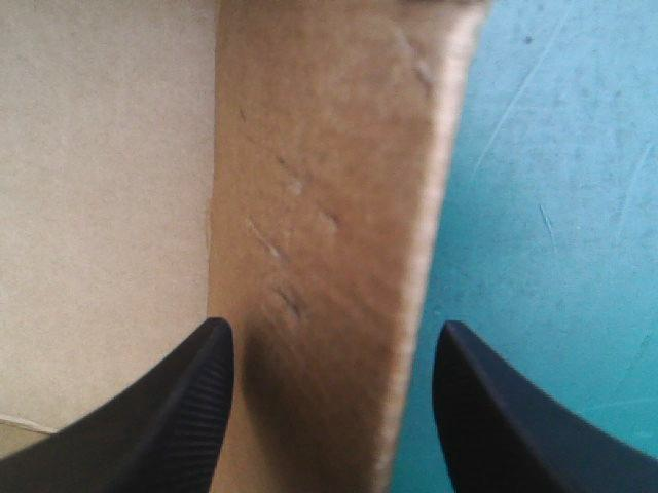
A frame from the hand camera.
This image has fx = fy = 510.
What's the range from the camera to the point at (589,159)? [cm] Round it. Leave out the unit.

16

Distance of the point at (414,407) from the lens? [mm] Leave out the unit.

190

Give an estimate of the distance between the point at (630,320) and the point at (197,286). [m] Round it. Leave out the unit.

0.15

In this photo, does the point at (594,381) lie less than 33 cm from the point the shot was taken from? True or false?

True

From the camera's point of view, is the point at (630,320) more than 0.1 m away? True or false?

True

